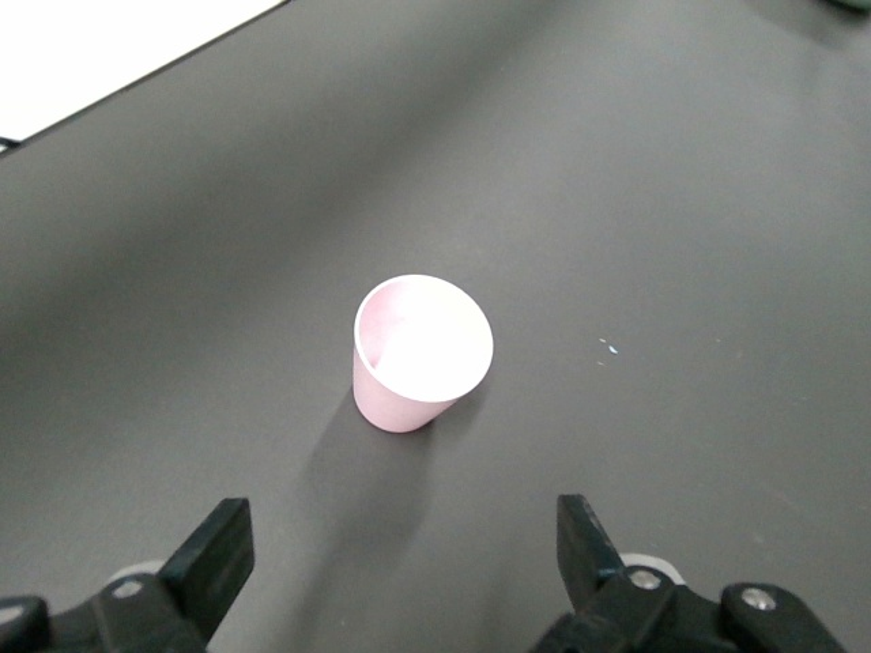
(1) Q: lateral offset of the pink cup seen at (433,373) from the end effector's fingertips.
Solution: Estimate: 0.6cm right.
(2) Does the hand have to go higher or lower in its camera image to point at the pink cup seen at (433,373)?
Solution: In the picture, up.
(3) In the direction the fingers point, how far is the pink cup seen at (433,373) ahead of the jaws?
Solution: Looks like 17.9cm.
